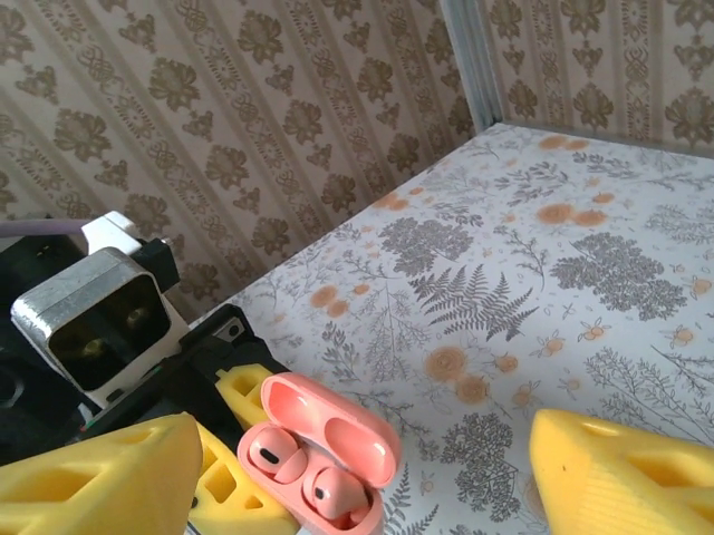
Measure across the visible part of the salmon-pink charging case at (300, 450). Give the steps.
True size ≈ 5.3 cm
Edge pixels: (254, 425), (380, 493)
Size in pixels = √((380 - 254)² + (493 - 425)²) = 143 px
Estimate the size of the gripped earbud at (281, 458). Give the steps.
True size ≈ 2.1 cm
Edge pixels: (257, 434), (299, 476)
Size in pixels = √((299 - 257)² + (476 - 434)²) = 59 px
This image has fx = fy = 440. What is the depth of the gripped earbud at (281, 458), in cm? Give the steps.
Distance = focal length × true size / size in pixels = 440 × 2.1 / 59 = 15.7 cm
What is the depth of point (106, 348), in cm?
16.5
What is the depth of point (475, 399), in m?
0.373
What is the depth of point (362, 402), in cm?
42.0
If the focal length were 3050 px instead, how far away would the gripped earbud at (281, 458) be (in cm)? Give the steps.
Distance = focal length × true size / size in pixels = 3050 × 2.1 / 59 = 108.6 cm
